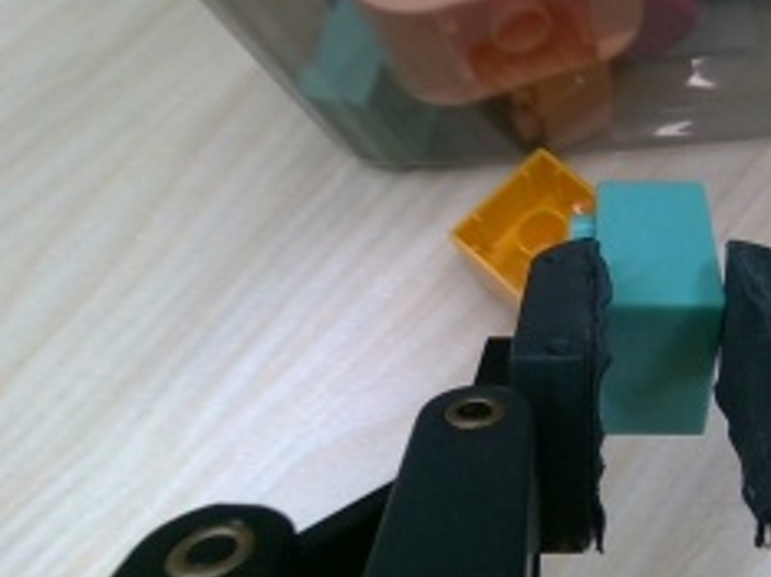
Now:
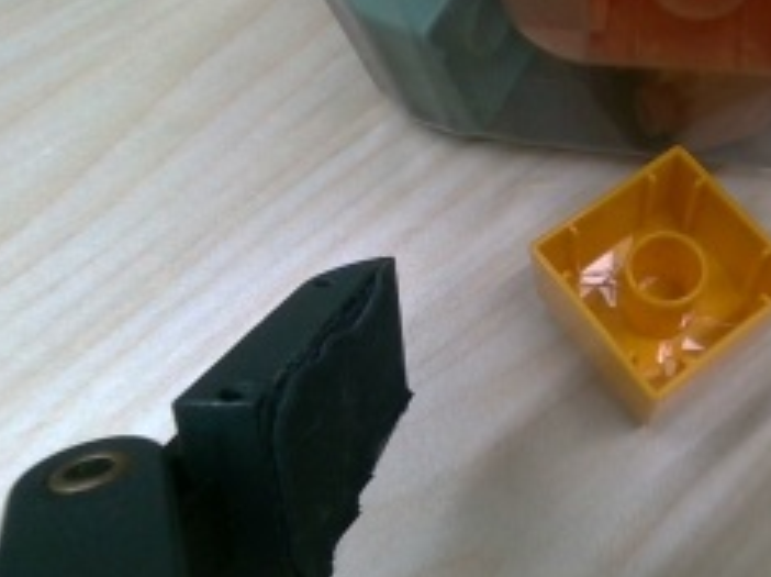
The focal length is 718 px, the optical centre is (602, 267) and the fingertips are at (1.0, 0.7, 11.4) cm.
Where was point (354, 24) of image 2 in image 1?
[307, 104]
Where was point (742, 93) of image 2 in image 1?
[580, 105]
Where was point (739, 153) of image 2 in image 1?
[599, 144]
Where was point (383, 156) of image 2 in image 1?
[347, 191]
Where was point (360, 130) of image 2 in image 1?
[327, 175]
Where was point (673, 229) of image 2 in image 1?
[551, 206]
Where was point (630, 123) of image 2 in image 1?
[516, 136]
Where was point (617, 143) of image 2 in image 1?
[511, 152]
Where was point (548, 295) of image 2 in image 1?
[472, 267]
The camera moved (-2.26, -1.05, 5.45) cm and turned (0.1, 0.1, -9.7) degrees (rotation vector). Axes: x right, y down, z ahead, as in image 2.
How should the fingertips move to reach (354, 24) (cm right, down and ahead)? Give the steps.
Match in image 1: (307, 104)
Lens distortion: small
With the camera's turn undone = (307, 104) rotated by (-0.1, -0.1, 9.7) degrees = (337, 58)
Shift in y = 58 - 24 = 34 px
Pixels from centre = 58 - 267 = -209 px
Depth = (focal length * move down - pixels from centre * move ahead) / shift = (718 * (-1.05) - (-209) * 5.45) / 34 = (-753.9 - (-1139.05)) / 34 = 385.15 / 34 = 11.3 cm
Right of the camera = (x - centre x) * depth / focal length = (354 - 602) * 11.3 / 718 = -3.9 cm
Down from the camera = (y - centre y) * depth / focal length = (24 - 267) * 11.3 / 718 = -3.8 cm
From the fingertips = (right, down, depth) - fingertips = (-3.9, -3.8, 11.3) - (1.0, 0.7, 11.4) = (-4.9, -4.5, -0.1) cm
Is that point where the fingertips would close? no
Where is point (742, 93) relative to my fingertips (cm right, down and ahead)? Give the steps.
Match in image 1: (580, 105)
Lens distortion: small
With the camera's turn undone = (580, 105) rotated by (-0.1, -0.1, 9.7) degrees = (606, 105)
Shift in x = 606 - 742 = -136 px
Pixels from centre = 606 - 602 = 4 px
Depth = (focal length * move right - pixels from centre * move ahead) / shift = (718 * (-2.26) - 4 * 5.45) / (-136) = (-1622.68 - 21.8) / (-136) = -1644.48 / (-136) = 12.1 cm
Right of the camera = (x - centre x) * depth / focal length = (742 - 602) * 12.1 / 718 = 2.4 cm
Down from the camera = (y - centre y) * depth / focal length = (93 - 267) * 12.1 / 718 = -2.9 cm
From the fingertips = (right, down, depth) - fingertips = (2.4, -2.9, 12.1) - (1.0, 0.7, 11.4) = (1.4, -3.6, 0.7) cm
Is that point where the fingertips would close? no
